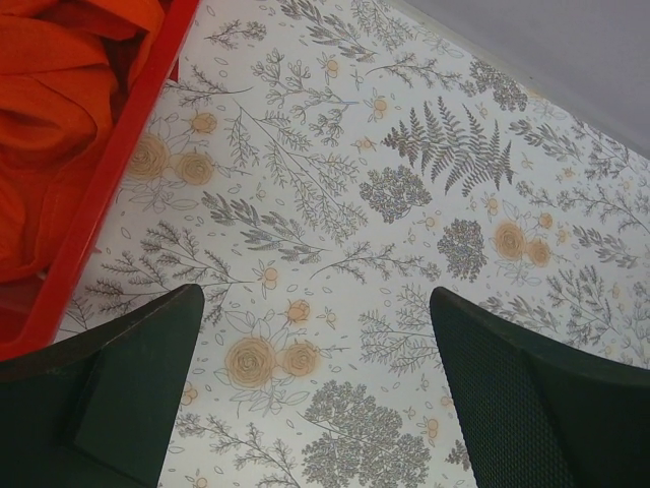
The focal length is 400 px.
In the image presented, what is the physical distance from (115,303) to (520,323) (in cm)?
37.6

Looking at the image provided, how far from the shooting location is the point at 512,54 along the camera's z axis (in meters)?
0.439

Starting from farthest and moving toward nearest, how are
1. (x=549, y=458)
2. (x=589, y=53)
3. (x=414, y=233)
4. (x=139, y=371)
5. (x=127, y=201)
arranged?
(x=589, y=53) → (x=414, y=233) → (x=127, y=201) → (x=139, y=371) → (x=549, y=458)

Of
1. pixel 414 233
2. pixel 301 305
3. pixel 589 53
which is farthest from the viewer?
pixel 589 53

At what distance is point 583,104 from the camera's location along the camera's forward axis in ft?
1.544

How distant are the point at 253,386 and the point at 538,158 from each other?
15.12 inches

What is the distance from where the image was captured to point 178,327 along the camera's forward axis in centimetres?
12.7

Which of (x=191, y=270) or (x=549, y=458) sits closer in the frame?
(x=549, y=458)

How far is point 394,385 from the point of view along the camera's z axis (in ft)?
1.155

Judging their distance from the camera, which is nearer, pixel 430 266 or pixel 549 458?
pixel 549 458

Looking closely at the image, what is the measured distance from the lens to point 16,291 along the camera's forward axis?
0.261 meters

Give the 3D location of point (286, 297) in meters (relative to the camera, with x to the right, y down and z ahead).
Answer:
(-0.025, 0.041, 0.330)

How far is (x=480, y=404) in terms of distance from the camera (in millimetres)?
104

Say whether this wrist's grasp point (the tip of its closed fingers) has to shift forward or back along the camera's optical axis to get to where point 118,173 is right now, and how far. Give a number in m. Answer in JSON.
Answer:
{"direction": "forward", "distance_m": 0.079}

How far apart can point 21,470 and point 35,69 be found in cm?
23.1

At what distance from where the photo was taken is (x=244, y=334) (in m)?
0.316

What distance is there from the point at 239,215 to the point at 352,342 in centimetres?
14.5

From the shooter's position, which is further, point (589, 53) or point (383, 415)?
point (589, 53)

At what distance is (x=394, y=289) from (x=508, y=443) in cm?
27.5

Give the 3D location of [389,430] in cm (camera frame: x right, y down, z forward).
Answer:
(6.3, 15.9, 34.6)

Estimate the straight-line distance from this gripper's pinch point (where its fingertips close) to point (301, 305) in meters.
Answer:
0.187

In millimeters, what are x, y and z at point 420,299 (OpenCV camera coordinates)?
(97, 48, 370)

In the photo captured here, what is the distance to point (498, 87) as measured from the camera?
43.1cm

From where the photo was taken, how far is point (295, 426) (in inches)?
12.60

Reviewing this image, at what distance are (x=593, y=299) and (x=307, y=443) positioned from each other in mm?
354

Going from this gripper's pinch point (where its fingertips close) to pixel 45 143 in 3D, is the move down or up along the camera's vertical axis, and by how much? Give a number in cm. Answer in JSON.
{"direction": "up", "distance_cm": 7.3}

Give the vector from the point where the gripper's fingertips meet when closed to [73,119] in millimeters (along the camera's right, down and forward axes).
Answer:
(-131, -88, 65)
